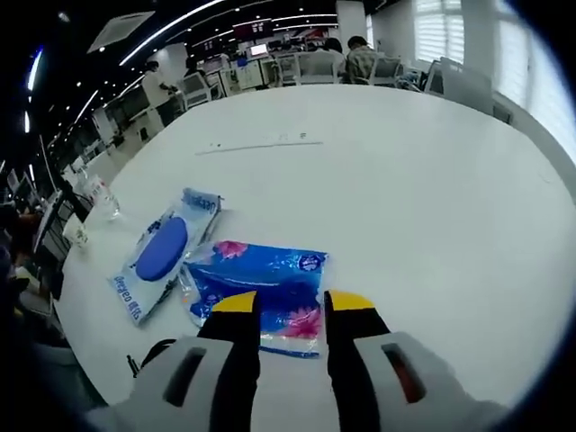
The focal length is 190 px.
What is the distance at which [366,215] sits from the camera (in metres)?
0.247

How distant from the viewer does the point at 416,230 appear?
21.6 cm

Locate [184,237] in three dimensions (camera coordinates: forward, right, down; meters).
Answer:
(0.253, -0.161, 0.035)

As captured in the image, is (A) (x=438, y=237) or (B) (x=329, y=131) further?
(B) (x=329, y=131)

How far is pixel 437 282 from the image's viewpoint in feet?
0.540

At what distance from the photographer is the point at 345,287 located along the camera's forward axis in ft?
0.622

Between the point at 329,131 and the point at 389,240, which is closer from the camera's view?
the point at 389,240

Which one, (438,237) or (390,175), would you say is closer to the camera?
(438,237)

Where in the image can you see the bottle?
[103, 200]

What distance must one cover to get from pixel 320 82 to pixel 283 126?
1.869 metres

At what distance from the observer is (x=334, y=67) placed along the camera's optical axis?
5.339 ft

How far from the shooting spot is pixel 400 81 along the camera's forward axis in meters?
1.668

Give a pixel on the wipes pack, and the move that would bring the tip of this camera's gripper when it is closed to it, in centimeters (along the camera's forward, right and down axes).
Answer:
[164,252], offset (11.2, -20.4, 0.4)

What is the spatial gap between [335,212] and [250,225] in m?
0.120

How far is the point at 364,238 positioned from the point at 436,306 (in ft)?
0.420

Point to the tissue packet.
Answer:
[262, 281]

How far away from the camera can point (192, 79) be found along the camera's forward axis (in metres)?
1.961

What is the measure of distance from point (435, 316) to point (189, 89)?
10.595 feet

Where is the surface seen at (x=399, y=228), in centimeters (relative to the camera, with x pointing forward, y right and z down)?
(22.4, 14.4, 1.9)

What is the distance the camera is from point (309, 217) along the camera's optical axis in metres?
0.261
